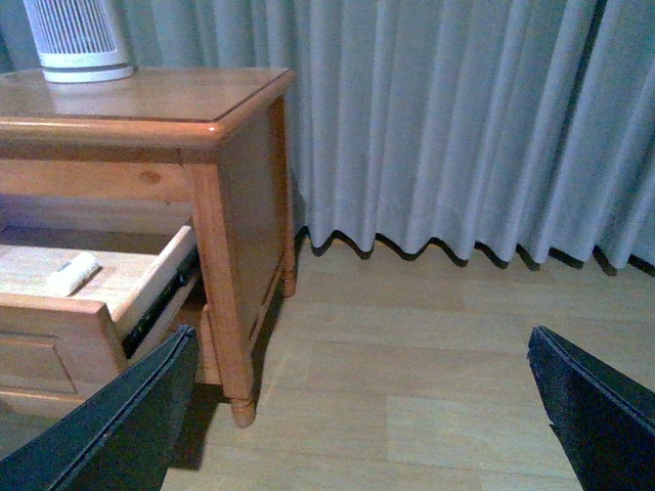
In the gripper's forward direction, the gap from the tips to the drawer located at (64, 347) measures 16.9 centimeters.
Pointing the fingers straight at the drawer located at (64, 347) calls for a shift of 22.3 centimeters to the left and 16.4 centimeters down.
